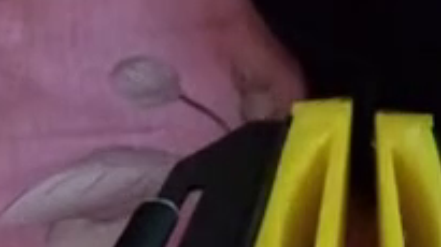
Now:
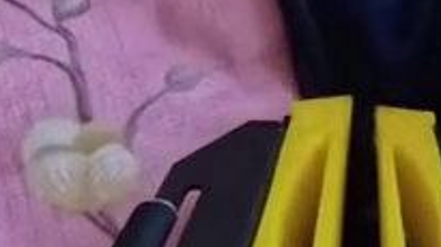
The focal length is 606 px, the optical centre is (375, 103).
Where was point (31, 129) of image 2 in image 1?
hidden
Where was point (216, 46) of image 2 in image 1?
hidden
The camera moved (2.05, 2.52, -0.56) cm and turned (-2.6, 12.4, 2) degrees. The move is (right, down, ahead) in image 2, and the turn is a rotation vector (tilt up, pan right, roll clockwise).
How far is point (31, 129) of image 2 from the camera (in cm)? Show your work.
In image 1: hidden, so can't triangulate
Depth by eye ≈ 15.0 cm
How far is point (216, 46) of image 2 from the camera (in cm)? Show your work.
In image 1: hidden, so can't triangulate
Depth by eye ≈ 17.5 cm
